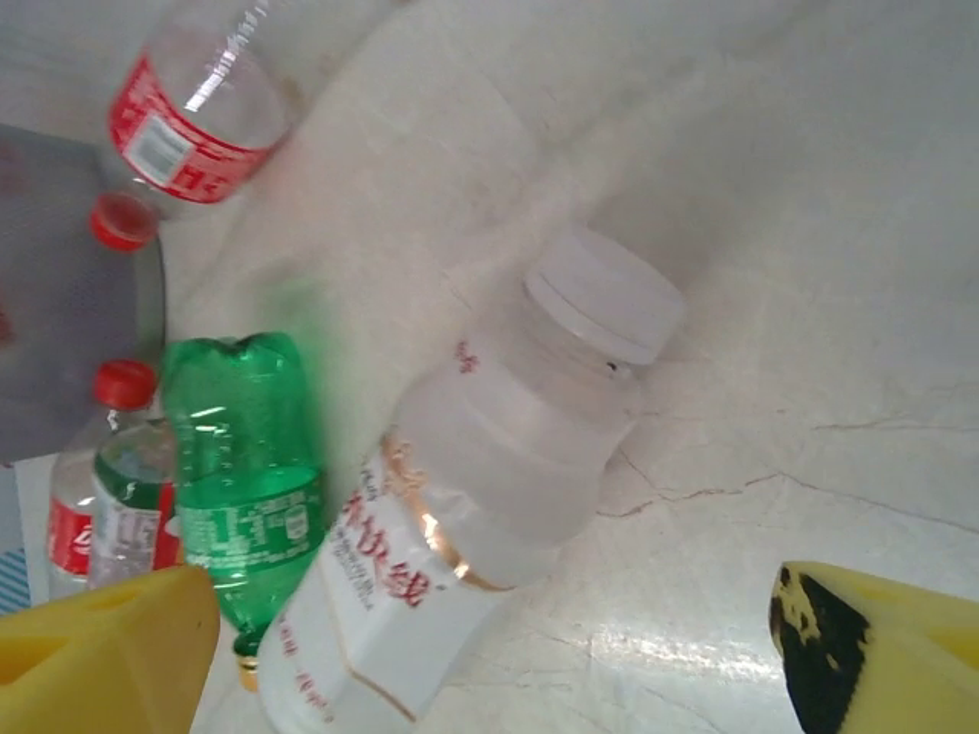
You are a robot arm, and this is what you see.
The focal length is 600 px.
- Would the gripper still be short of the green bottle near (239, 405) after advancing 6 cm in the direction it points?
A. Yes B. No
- A
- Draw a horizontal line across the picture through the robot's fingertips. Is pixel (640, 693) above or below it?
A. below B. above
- A
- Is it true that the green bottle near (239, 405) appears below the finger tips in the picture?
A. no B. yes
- A
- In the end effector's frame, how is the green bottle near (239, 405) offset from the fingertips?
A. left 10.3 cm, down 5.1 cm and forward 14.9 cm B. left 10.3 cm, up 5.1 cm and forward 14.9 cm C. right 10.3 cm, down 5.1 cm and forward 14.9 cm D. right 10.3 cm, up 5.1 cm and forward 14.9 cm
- A
